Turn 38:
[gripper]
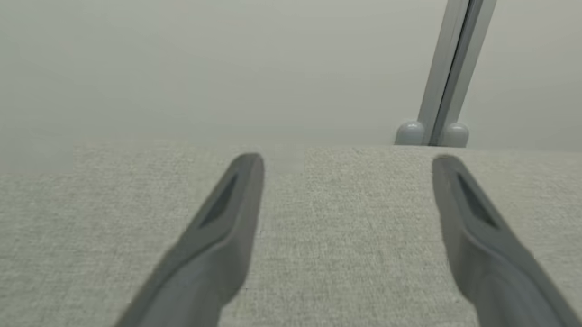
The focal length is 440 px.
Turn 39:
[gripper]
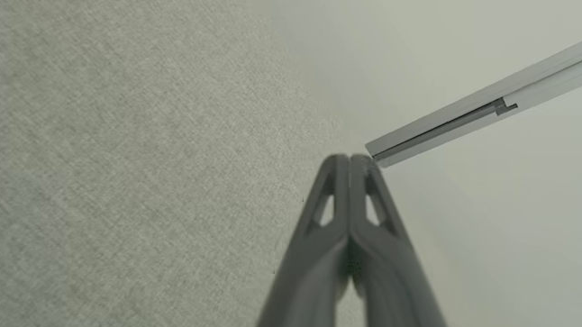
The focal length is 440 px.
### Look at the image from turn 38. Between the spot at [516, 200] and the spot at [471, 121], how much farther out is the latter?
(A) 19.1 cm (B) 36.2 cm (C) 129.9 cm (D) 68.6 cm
(B)

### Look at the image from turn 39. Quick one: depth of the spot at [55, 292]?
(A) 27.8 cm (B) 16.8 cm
(B)

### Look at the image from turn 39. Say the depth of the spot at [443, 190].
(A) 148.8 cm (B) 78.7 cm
(B)

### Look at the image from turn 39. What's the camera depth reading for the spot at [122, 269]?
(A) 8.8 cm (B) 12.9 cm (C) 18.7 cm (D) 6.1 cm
(C)

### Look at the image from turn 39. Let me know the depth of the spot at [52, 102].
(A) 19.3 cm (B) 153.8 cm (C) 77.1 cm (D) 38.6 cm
(A)

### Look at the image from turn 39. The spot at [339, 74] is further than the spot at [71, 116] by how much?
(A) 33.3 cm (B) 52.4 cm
(B)

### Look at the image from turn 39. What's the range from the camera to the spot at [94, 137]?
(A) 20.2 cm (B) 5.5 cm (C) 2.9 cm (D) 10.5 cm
(A)

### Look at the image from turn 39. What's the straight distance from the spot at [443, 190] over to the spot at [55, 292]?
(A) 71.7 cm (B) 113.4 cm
(A)

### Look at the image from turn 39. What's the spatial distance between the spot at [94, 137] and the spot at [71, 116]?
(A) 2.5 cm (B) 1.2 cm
(B)

